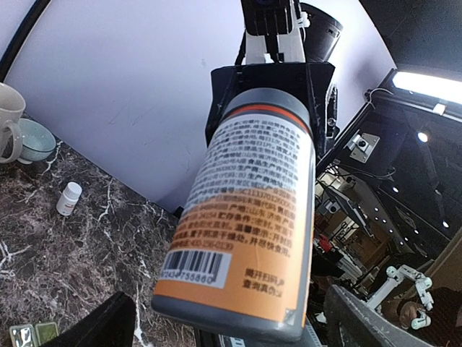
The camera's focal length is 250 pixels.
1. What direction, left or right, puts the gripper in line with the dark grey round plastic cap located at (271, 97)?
right
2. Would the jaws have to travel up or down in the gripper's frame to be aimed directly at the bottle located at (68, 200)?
down
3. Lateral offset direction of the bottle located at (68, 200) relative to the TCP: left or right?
left
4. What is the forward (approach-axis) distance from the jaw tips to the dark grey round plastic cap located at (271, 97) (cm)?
5.4cm
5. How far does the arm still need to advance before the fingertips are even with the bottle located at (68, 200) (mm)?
256mm
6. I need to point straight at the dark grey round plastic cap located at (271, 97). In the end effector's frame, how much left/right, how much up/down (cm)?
right by 1.9cm; up by 7.5cm
